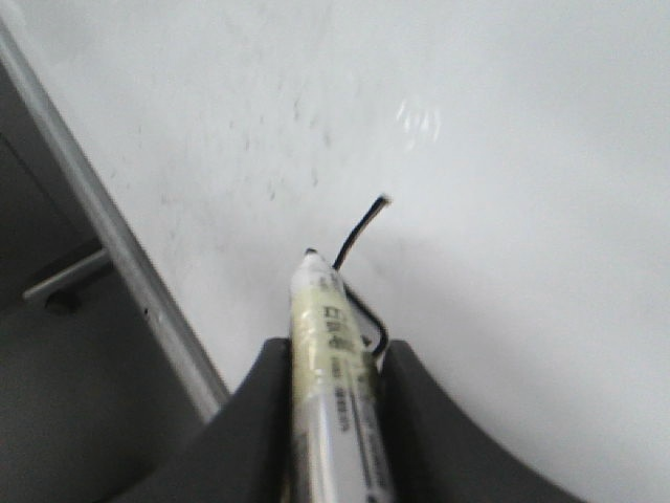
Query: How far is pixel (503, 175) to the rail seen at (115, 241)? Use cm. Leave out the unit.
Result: 20.9
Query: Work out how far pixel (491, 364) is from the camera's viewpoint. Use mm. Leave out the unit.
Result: 161
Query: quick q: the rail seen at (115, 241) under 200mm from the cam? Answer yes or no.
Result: No.
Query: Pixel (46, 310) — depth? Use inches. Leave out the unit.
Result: 50.6
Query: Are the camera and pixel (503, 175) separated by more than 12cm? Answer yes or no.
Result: Yes.
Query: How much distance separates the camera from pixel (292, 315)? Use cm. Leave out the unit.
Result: 11.7
